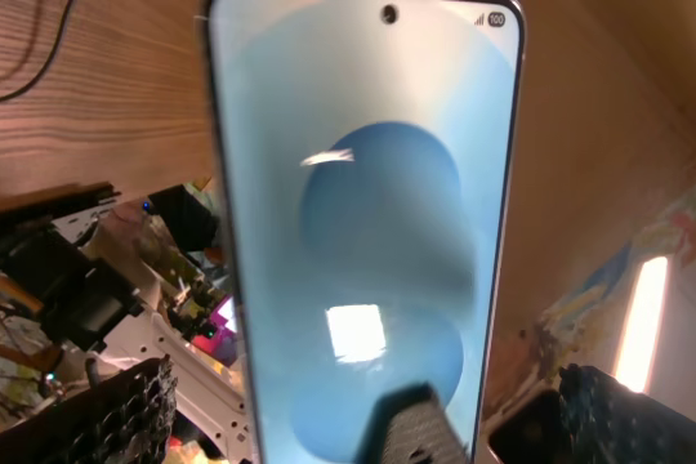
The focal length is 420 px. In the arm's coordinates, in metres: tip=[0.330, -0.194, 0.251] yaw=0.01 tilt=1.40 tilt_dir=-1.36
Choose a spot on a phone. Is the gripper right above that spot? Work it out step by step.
Phone: at (365, 221)
Going straight down, the gripper lands at: (304, 325)
Error right in the picture ≈ 0.026 m
Error up in the picture ≈ -0.005 m, after correcting for the viewing angle (in raw pixels, the point is above the landing spot)
Picture right, in the arm's axes = (cos(yaw), sin(yaw)) = (cos(0.01), sin(0.01)) = (1.000, 0.010)
Picture up, in the arm's axes = (-sin(yaw), cos(yaw)) = (-0.010, 1.000)
Move = error right * picture right + error up * picture up = 0.026 * (1.000, 0.010) + (-0.005) * (-0.010, 1.000) = (0.026, -0.005) m
New position = tip + move = (0.330, -0.194) + (0.026, -0.005) = (0.356, -0.199) m
Distance to move = sqrt(0.026^2 + (-0.005)^2) = 0.026 m
Lined up (within 0.02 m)? 0.026 >= 0.02, so no
